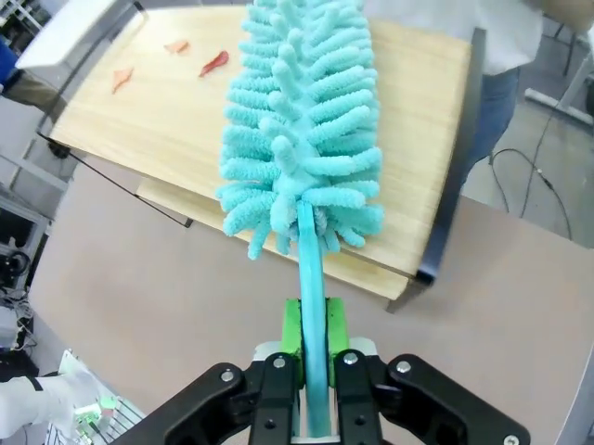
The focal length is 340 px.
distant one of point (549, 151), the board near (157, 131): point (549, 151)
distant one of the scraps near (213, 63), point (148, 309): point (148, 309)
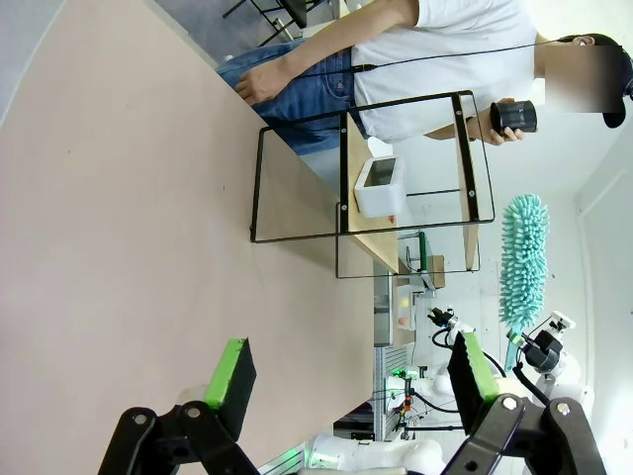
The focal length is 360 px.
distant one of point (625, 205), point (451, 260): point (451, 260)
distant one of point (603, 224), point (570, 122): point (603, 224)
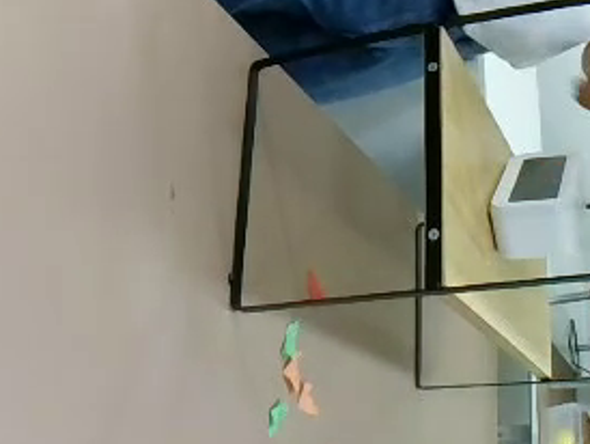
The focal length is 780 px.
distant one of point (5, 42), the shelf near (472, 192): the shelf near (472, 192)
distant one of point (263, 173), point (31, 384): point (263, 173)
